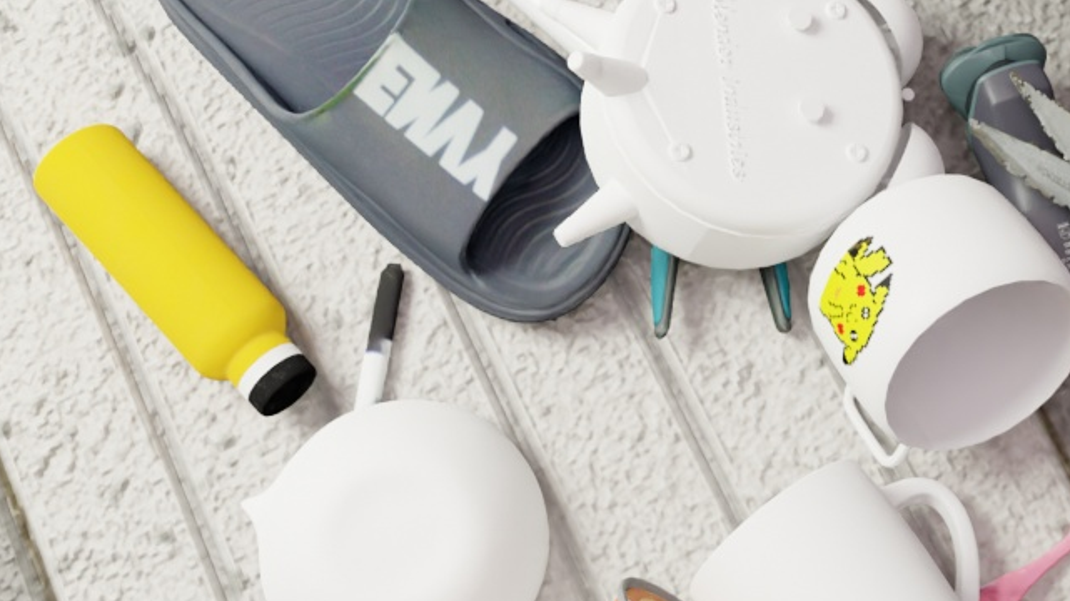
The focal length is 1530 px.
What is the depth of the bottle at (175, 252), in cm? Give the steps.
Endpoints: (60, 140), (297, 400)
Physical span ≈ 14.7 cm
Span in pixels = √((297 - 60)² + (400 - 140)²) = 352 px
Depth = focal length × physical span / span in pixels = 1530 × 14.7 / 352 = 63.9 cm
